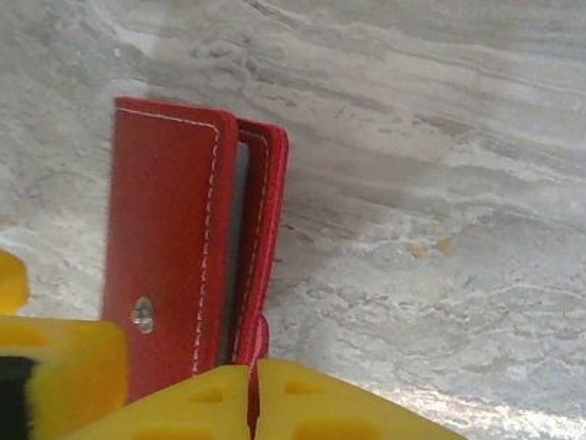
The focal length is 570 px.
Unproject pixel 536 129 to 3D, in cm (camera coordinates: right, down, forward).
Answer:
(6.2, -2.3, 14.7)

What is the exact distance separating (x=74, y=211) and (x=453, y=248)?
12.3 cm

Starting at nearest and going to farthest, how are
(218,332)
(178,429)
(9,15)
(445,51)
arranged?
(178,429) → (218,332) → (445,51) → (9,15)

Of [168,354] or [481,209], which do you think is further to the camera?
[481,209]

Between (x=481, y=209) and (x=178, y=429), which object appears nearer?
(x=178, y=429)

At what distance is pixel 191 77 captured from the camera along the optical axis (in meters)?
0.169

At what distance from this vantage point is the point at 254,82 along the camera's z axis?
164 mm

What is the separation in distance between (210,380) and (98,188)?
118mm

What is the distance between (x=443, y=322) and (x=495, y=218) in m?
0.032

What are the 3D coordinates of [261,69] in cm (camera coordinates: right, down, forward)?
(-0.9, -4.4, 16.3)

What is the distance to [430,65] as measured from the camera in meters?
0.151

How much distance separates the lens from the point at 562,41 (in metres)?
0.142

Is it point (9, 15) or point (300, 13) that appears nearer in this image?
point (300, 13)

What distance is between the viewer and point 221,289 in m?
0.118

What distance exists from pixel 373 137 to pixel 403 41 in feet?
0.089

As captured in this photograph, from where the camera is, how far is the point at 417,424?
72 millimetres

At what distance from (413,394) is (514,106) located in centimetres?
8.4

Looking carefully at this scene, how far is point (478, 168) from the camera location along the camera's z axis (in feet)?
0.499

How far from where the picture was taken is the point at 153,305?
0.138 metres

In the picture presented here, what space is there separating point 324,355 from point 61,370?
0.338ft

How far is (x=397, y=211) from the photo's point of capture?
0.160 meters

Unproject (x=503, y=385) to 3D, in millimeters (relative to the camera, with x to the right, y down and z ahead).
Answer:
(56, 44, 160)

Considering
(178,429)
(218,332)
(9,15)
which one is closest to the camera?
(178,429)
